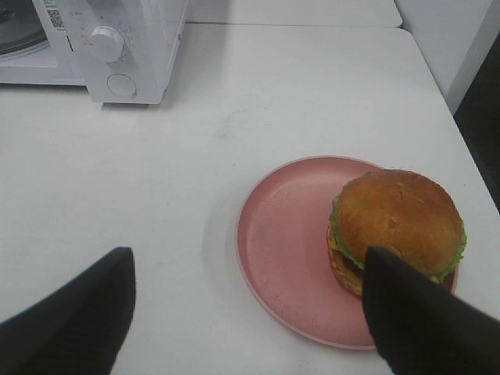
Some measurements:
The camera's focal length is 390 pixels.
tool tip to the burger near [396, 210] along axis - 15.8 cm
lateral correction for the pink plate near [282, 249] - Right
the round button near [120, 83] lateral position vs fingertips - 15.5 cm left
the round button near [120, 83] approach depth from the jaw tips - 40.3 cm
